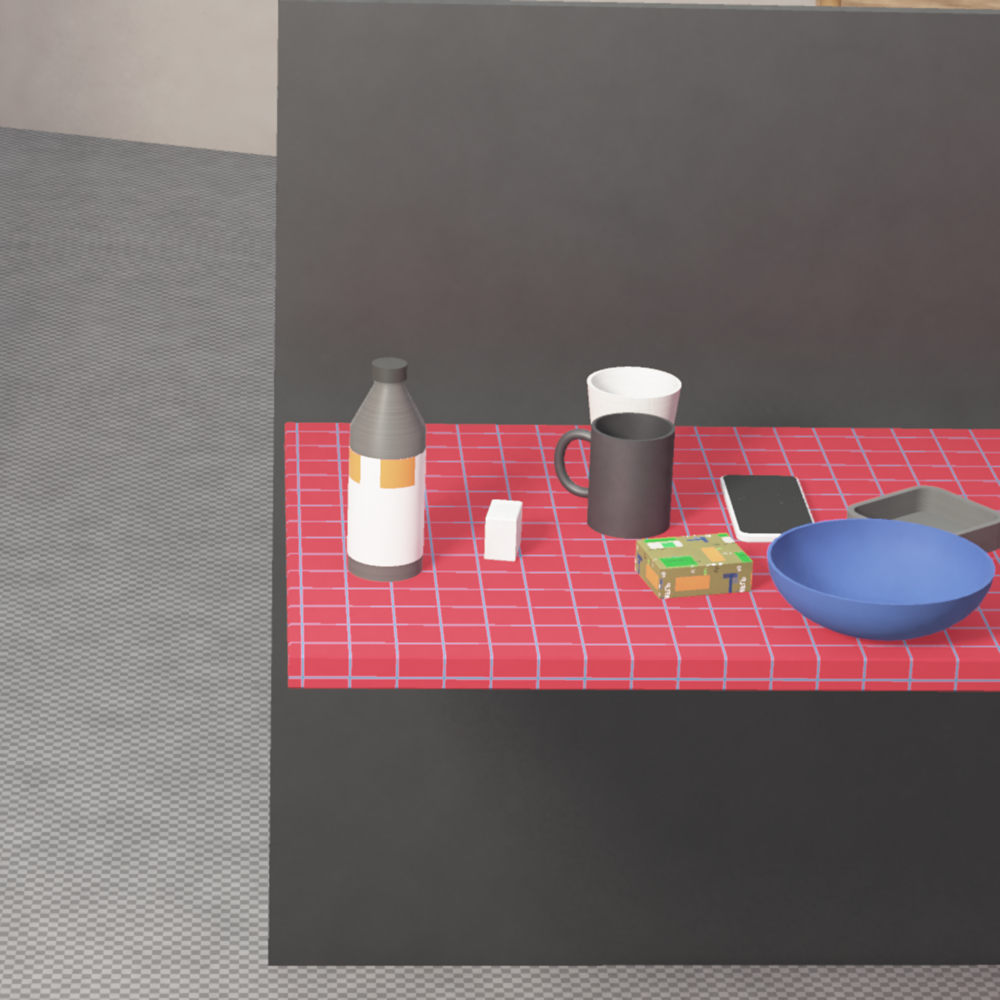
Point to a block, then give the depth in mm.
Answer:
[503,530], 3004 mm

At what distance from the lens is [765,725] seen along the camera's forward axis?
11.836 ft

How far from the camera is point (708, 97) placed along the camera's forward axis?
335.7cm

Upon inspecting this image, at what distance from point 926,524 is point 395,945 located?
870 millimetres

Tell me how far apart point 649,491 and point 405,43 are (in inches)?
21.65

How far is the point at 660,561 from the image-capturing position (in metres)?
2.949

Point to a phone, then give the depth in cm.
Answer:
[764,505], 313.8 cm

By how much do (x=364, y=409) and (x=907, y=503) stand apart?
53.5cm

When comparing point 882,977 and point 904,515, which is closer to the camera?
point 904,515

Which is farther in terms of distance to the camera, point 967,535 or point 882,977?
point 882,977

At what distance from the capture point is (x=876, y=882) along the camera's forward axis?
368.4cm

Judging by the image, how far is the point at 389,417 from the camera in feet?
9.567

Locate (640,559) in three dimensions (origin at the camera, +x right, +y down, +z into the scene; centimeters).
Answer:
(12.2, 5.1, 298.6)

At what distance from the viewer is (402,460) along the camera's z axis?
2.924 meters

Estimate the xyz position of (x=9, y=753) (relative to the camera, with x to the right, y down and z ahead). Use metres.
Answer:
(-0.587, 0.304, 4.136)

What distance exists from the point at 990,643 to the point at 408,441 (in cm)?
51.7

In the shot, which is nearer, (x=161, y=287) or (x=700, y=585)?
(x=700, y=585)

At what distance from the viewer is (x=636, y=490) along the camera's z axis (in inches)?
120.31

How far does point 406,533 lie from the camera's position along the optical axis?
2951 mm
